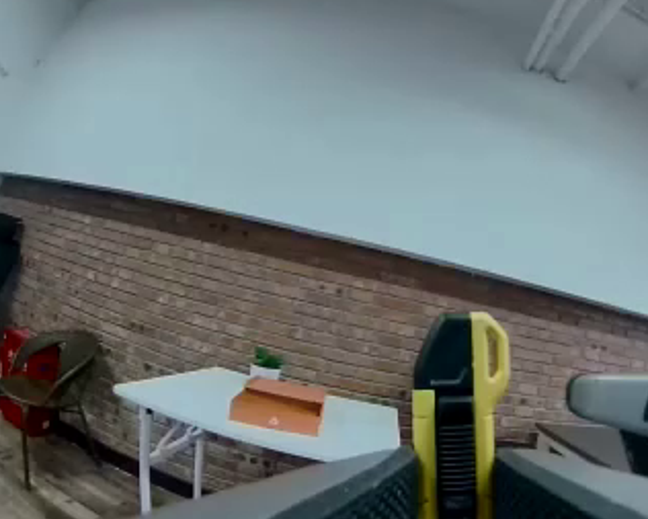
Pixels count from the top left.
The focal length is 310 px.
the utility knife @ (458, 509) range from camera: 8.1 cm
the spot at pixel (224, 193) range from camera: 158.9 cm
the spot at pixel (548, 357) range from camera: 122.8 cm
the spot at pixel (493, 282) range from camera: 137.7 cm
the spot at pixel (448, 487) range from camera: 8.4 cm
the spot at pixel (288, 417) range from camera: 79.6 cm
